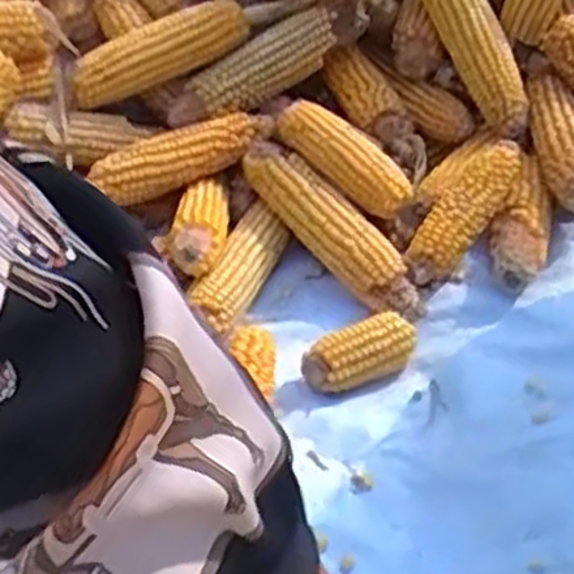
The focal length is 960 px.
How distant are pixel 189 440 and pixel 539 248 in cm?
55.1

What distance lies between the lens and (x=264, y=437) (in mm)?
298

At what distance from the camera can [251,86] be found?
0.869 metres

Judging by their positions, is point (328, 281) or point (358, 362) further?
point (328, 281)

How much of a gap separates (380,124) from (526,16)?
0.165 metres

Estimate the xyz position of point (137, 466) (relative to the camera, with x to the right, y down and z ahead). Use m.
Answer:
(-0.040, 0.048, 0.257)

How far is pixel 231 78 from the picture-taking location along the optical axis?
0.865 meters

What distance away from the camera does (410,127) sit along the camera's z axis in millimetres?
864

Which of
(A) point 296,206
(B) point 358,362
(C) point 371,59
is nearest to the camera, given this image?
(B) point 358,362

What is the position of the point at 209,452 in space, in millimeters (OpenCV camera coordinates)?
(-22, 48, 277)

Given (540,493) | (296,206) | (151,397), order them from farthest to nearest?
(296,206), (540,493), (151,397)

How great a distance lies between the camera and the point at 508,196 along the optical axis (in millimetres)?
811

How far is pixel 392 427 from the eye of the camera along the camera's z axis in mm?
718

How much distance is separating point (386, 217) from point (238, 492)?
555mm

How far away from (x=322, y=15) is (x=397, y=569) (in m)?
0.481

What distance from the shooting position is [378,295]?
0.773 meters

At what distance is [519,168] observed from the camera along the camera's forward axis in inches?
31.78

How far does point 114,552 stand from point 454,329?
0.525 meters

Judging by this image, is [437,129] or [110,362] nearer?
[110,362]

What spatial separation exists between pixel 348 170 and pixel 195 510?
22.36 inches

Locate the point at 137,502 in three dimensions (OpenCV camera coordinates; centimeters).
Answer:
(-4.0, 5.8, 25.8)

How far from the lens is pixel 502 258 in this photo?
2.518 ft

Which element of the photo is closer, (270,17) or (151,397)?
(151,397)
